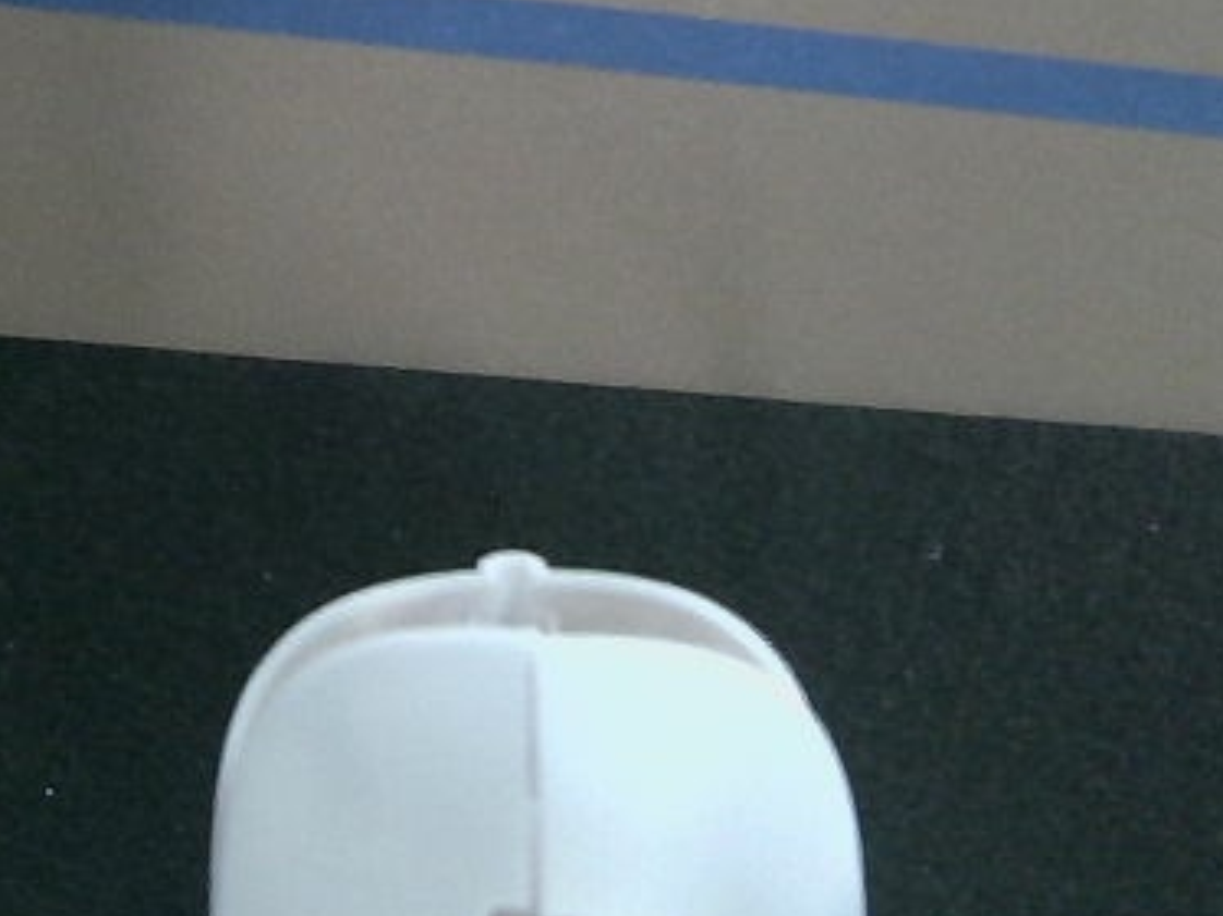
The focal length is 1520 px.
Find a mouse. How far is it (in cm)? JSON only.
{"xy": [537, 809], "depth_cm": 12.1}
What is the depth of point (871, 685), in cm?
20.7
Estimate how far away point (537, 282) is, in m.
0.216
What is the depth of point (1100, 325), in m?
0.223
